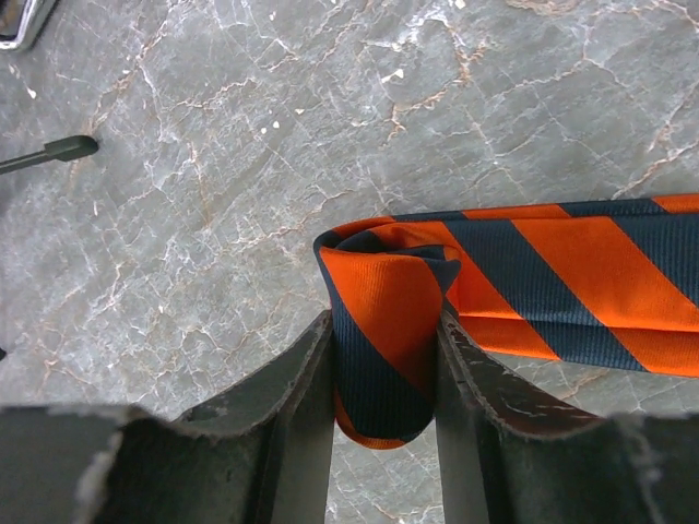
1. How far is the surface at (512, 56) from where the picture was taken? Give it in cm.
15.5 cm
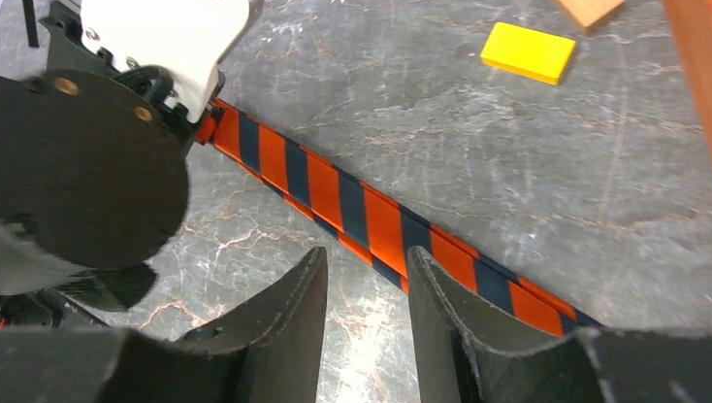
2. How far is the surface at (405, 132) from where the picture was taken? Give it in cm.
29.4 cm
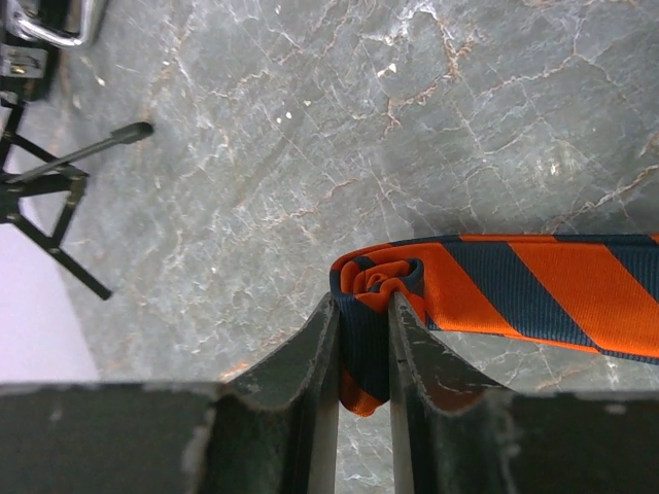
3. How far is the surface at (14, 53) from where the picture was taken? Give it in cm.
32.1 cm
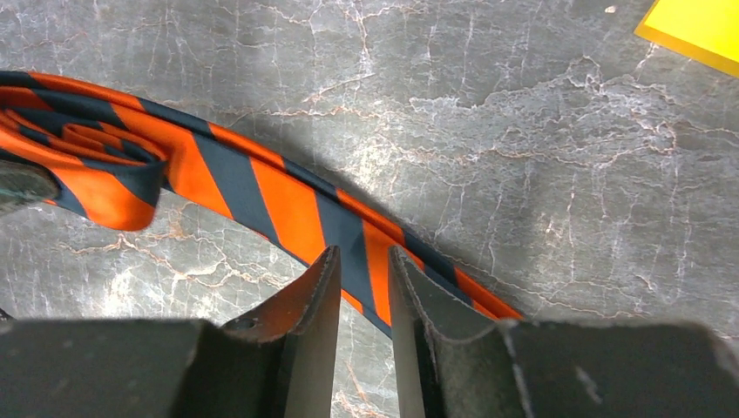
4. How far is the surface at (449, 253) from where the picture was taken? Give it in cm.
16.2 cm
